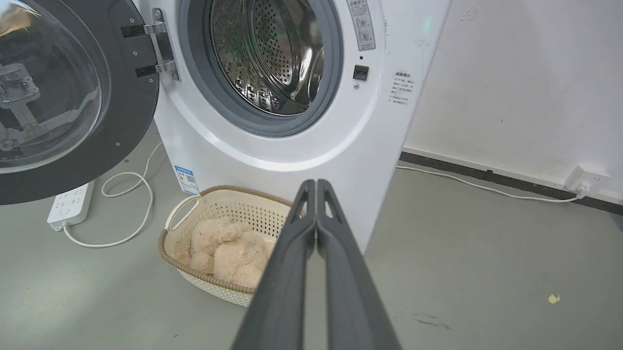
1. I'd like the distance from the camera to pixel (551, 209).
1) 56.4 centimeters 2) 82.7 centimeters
2) 82.7 centimeters
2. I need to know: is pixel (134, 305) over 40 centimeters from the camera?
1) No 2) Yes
2) Yes
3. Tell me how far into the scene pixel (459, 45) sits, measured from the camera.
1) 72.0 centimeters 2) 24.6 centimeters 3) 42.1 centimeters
1) 72.0 centimeters
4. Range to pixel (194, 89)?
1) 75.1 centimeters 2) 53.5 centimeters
2) 53.5 centimeters
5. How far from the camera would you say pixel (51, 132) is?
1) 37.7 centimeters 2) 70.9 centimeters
1) 37.7 centimeters
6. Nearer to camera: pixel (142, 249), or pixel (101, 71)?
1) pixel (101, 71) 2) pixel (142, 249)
1) pixel (101, 71)
